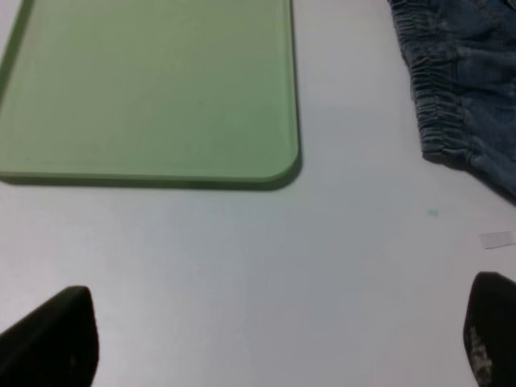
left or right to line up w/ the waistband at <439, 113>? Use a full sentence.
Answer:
The lateral correction needed for the waistband at <439, 113> is to the right.
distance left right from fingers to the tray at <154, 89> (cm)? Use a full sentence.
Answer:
The lateral offset of the tray at <154, 89> from the gripper fingertips is 8.4cm to the left.
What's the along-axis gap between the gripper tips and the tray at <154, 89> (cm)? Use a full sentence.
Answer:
The forward distance from the fingertips along the tool axis to the tray at <154, 89> is 28.2cm.
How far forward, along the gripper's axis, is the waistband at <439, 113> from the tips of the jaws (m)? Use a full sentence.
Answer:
Along the tool axis, the waistband at <439, 113> sits beyond the tool tip by 0.269m.
